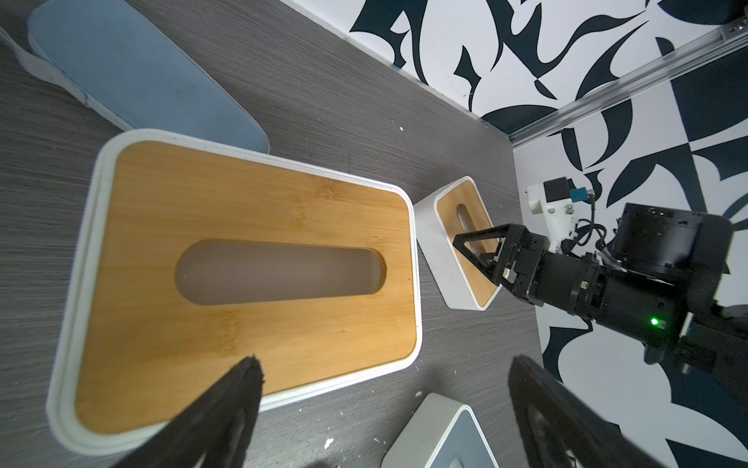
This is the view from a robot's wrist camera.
With 10 centimetres more along my pointing direction, would I still be short of the blue-grey soft pouch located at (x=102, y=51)? (Y/N)
Y.
In the picture from the camera on the wrist, what's the up/down difference between the blue-grey soft pouch and the gripper's direction line in centimetres? No need to be exact. Number only. Count down as positive.
-11
Lateral shift needed to align the end effector with the blue-grey soft pouch in centimetres? No need to be exact. Number only. Count left as positive.
22
